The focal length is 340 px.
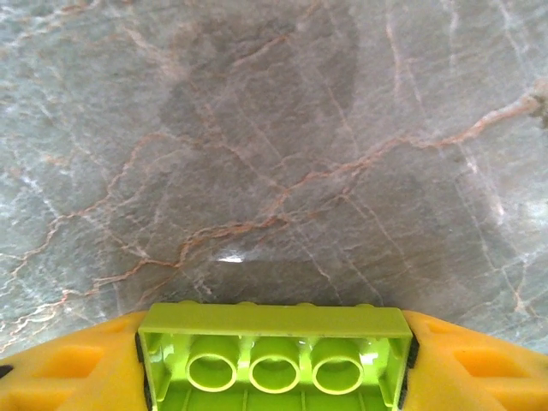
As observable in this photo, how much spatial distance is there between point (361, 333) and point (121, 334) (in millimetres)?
55

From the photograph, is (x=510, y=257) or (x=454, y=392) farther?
(x=510, y=257)

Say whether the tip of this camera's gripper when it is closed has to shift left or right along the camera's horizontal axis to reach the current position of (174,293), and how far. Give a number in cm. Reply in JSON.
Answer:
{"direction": "left", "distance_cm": 2.8}

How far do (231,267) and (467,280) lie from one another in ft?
0.204

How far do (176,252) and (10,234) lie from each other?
4.2 cm

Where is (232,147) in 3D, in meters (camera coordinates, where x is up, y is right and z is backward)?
(0.012, -0.010, -0.076)

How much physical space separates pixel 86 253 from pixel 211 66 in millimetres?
57

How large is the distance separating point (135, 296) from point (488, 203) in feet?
0.306

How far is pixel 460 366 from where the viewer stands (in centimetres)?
6.4

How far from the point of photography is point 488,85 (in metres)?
0.070

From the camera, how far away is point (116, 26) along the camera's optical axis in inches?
2.63

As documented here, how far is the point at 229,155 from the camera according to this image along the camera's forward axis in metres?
0.076

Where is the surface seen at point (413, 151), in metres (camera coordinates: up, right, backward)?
(0.011, 0.031, -0.075)

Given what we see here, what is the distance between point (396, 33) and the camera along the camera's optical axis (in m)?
0.067

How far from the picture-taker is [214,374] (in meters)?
0.085

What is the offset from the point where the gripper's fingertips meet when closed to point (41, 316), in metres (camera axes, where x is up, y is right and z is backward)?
(0.003, -0.067, 0.000)

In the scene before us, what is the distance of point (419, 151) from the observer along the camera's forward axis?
7.5 cm

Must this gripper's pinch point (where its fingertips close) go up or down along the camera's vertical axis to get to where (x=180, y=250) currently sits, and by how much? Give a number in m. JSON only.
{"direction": "up", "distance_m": 0.023}

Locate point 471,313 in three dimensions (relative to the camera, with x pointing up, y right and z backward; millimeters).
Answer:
(-31, 53, -91)

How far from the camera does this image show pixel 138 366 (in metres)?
0.079

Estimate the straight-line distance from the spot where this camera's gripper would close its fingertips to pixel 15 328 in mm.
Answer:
76

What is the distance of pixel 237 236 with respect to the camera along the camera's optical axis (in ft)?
0.274
